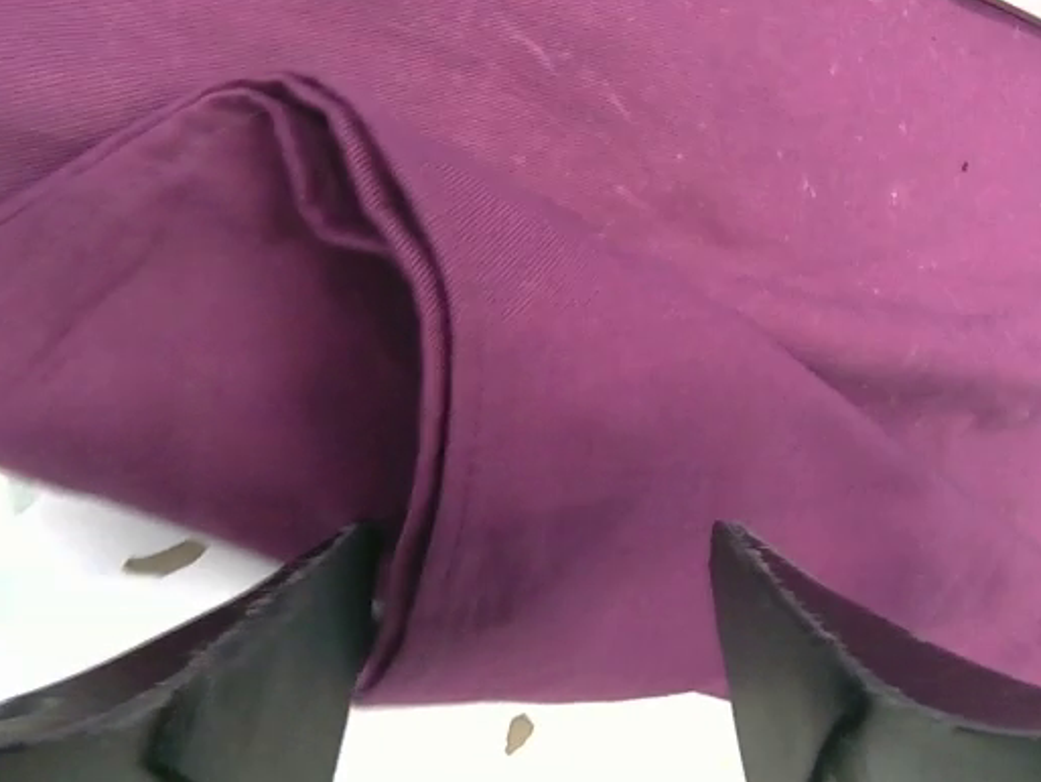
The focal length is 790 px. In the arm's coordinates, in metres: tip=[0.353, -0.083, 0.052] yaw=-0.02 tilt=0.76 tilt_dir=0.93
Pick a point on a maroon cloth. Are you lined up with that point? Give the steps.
Maroon cloth: pixel (721, 147)
Going straight down, the gripper lands at: (530, 522)
Offset right in the picture ≈ 0.067 m
Offset up in the picture ≈ 0.074 m
Picture right, in the arm's axes = (cos(yaw), sin(yaw)) = (cos(-0.02), sin(-0.02)) = (1.000, -0.020)
Picture up, in the arm's axes = (-sin(yaw), cos(yaw)) = (0.020, 1.000)
Move = offset right · picture right + offset up · picture up = 0.067 · (1.000, -0.020) + 0.074 · (0.020, 1.000) = (0.068, 0.073) m
Goal = tip + move = (0.353, -0.083) + (0.068, 0.073) = (0.421, -0.010) m
Distance to move = √(0.068² + 0.073²) = 0.100 m
Lined up (within 0.02 m)? 0.100 ≥ 0.02, so no
